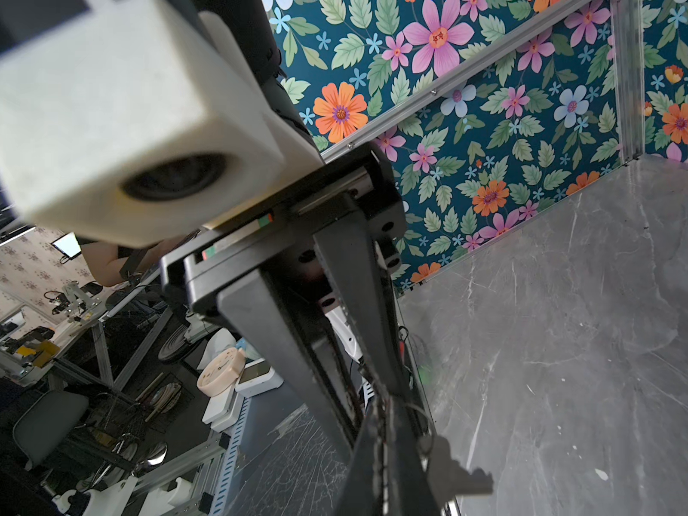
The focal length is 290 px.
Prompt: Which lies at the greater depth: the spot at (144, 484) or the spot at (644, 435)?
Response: The spot at (144, 484) is the farther one.

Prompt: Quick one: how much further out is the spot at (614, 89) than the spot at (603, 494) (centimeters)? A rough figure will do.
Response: Roughly 29 centimeters farther from the camera.

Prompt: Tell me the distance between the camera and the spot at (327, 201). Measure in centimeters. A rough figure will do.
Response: 11 centimeters.

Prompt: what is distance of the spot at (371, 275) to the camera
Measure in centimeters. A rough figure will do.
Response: It's 10 centimeters away.

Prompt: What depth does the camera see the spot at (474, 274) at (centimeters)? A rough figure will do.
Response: That's 68 centimeters.

